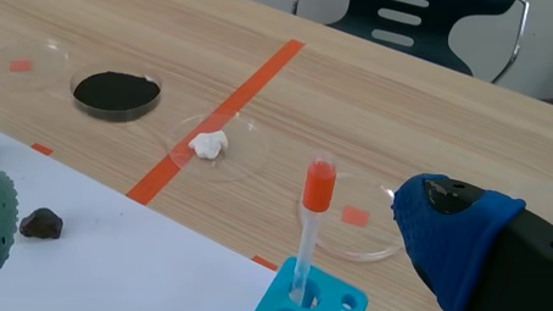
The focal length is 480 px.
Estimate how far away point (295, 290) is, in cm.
25.5
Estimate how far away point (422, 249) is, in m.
0.103
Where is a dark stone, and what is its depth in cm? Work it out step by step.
Position in the image: (42, 223)
Endpoints: (41, 207), (41, 238)
Size in the image = 238 − 207 = 31 px
Actual size ≈ 2.2 cm
Depth = focal length × actual size / size in the image = 480 × 2.2 / 31 = 34.1 cm
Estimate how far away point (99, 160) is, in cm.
40.7
